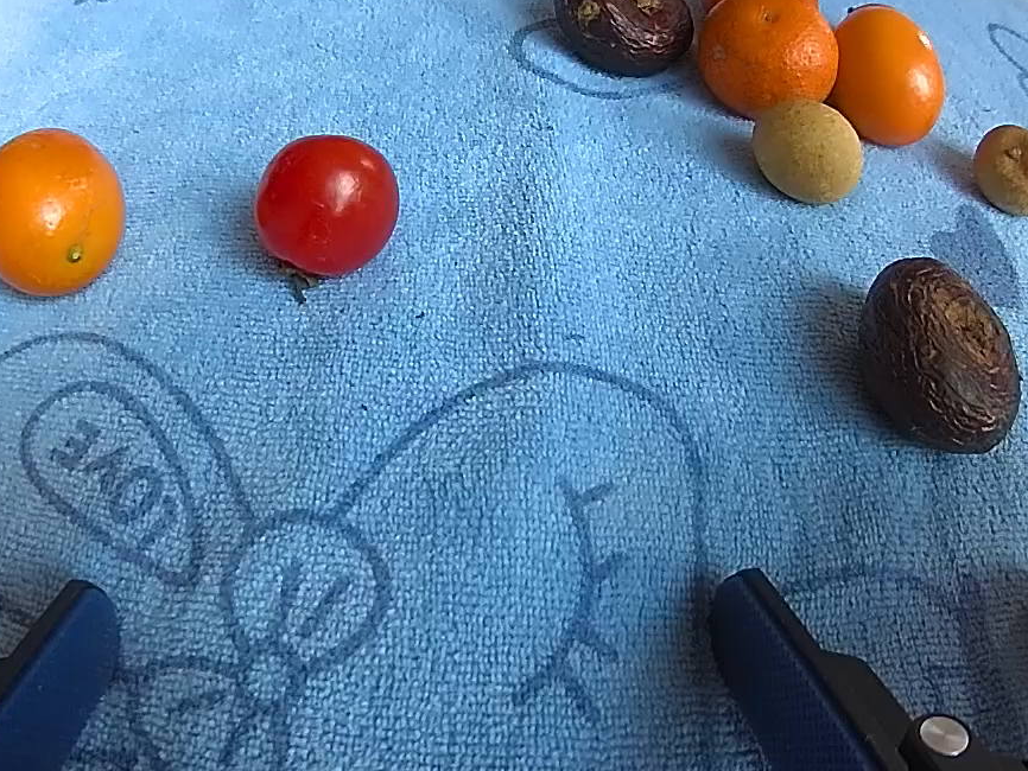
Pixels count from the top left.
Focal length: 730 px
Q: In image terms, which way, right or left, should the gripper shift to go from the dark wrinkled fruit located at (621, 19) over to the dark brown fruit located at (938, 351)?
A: Right.
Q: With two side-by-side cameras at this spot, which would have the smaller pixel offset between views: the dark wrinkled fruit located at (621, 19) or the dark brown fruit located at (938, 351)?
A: The dark wrinkled fruit.
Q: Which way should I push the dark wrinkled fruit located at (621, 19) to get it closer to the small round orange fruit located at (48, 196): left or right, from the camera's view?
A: Left.
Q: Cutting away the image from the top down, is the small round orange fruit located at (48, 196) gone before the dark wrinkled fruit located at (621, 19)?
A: No.
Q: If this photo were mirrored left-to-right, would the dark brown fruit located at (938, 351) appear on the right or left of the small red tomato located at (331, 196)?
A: Left.
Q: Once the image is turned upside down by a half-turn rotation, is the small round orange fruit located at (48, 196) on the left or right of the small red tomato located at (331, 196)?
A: Right.
